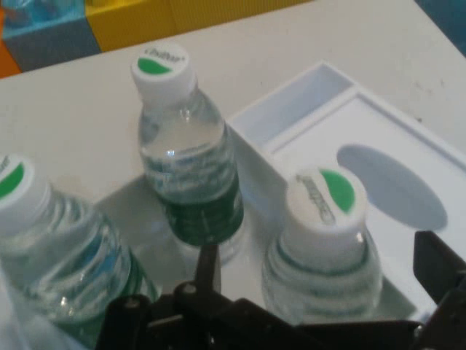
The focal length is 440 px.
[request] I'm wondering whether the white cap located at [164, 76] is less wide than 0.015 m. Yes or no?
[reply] no
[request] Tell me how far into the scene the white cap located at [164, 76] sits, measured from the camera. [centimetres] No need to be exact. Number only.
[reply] 23
